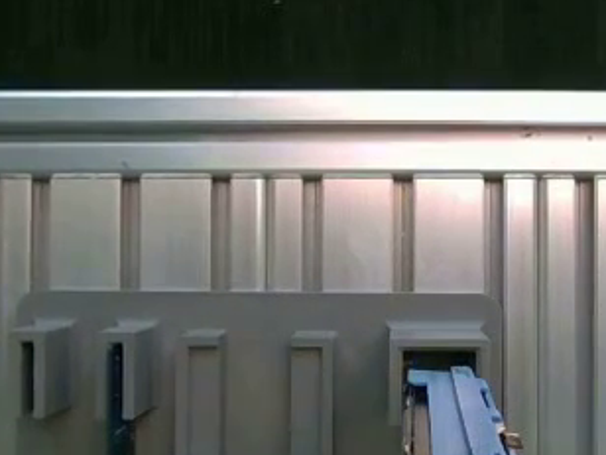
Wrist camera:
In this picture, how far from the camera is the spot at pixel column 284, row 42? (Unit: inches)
About 46.7 inches

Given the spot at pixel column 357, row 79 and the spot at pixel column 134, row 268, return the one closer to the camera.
The spot at pixel column 134, row 268

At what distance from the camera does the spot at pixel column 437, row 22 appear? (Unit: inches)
About 45.5 inches

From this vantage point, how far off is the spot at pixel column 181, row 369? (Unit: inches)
About 13.0 inches

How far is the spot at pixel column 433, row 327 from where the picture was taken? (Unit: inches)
About 12.4 inches

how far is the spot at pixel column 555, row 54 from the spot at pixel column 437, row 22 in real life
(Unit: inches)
About 7.3 inches

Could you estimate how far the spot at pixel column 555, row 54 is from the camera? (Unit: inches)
About 44.6 inches

